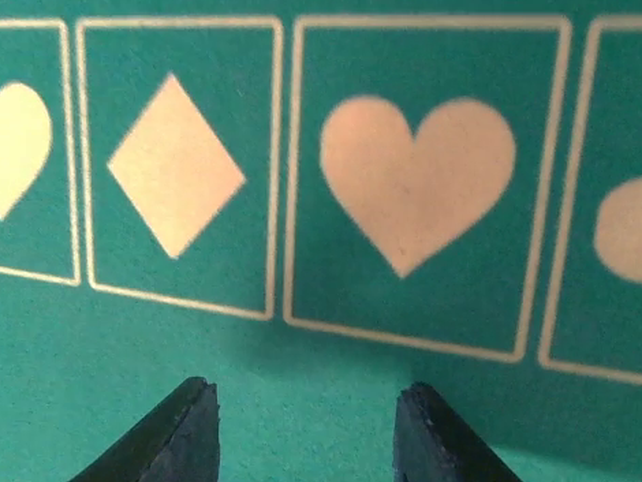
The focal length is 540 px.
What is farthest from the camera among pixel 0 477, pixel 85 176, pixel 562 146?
pixel 0 477

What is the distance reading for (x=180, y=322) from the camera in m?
0.11

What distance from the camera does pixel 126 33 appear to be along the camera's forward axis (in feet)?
0.32

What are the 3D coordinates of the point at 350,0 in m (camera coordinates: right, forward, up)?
(0.005, 0.085, 0.039)

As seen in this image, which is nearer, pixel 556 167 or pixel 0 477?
pixel 556 167

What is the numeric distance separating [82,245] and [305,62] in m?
0.06

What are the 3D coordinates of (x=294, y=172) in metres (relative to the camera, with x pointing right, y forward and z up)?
(-0.005, 0.095, 0.012)

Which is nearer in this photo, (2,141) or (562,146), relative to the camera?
(562,146)

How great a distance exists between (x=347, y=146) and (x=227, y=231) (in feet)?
0.09

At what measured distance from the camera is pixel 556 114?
80 millimetres

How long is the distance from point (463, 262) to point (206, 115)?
0.172ft

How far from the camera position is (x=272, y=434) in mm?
110

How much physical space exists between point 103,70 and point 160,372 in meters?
0.06

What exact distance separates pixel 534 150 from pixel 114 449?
0.236 feet

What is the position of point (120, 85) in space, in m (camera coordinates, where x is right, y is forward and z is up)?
(-0.039, 0.100, 0.030)

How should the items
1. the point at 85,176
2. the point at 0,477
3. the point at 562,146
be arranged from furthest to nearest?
the point at 0,477 → the point at 85,176 → the point at 562,146

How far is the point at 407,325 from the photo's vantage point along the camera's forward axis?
0.10m

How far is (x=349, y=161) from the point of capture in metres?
0.09

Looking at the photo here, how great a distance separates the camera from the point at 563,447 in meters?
0.09

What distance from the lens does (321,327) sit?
10.1 centimetres

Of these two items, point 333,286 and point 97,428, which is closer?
point 333,286

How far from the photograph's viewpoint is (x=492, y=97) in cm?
8.2
